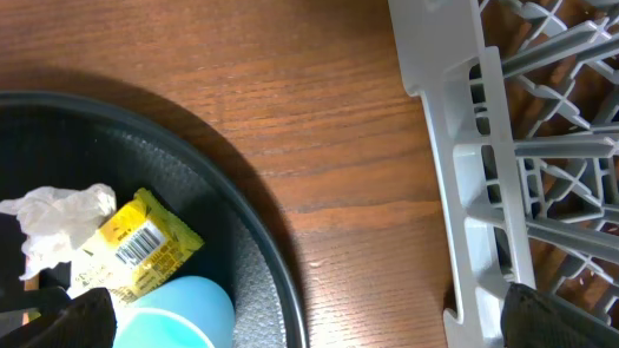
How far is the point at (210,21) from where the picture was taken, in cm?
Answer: 26.2 cm.
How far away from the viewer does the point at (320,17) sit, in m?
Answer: It's 0.263 m away.
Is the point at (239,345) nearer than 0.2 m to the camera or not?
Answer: nope
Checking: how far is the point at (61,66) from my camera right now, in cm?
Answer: Maybe 26.1 cm.
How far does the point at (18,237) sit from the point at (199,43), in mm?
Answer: roughly 185 mm
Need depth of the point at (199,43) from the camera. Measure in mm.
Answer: 262 mm or so.
